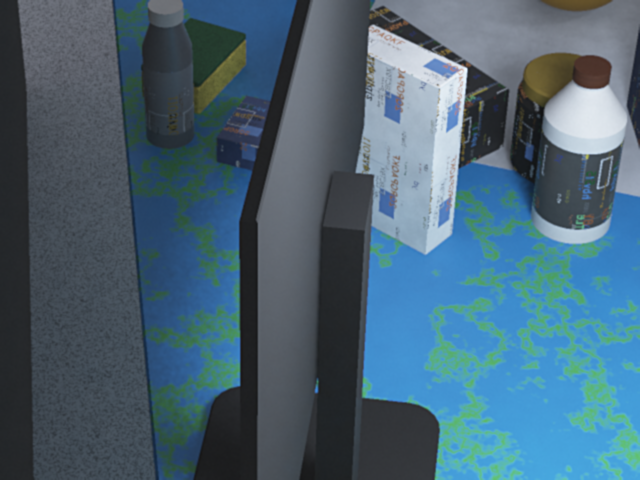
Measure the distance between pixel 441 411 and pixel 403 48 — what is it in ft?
0.954

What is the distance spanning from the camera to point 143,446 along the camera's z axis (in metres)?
2.132

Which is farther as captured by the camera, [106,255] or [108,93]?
[108,93]

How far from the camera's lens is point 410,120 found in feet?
4.537

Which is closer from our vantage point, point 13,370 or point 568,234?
point 568,234

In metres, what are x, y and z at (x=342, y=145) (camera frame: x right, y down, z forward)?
(0.015, -0.062, 1.143)

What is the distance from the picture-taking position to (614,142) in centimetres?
141.0

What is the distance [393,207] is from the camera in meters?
1.448

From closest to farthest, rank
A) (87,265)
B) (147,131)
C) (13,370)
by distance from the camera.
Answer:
(147,131)
(13,370)
(87,265)

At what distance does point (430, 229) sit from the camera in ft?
4.714

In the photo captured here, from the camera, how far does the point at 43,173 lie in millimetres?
2550

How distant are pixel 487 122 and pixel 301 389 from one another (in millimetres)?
574

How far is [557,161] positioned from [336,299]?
1.357 feet

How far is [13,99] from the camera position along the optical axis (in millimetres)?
2249

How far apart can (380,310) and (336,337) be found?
1.026 feet

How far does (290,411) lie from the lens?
95.7cm

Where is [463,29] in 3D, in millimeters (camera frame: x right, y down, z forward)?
(141, -207, 1719)
